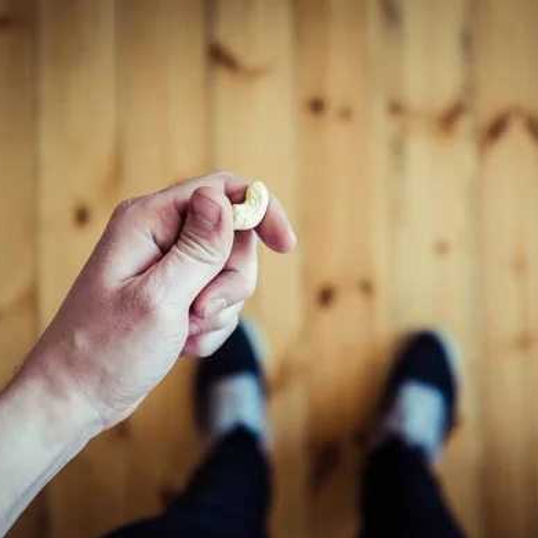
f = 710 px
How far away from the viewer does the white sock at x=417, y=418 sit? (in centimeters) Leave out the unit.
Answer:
94.9
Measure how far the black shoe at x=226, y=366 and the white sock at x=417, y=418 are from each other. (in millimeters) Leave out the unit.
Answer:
267
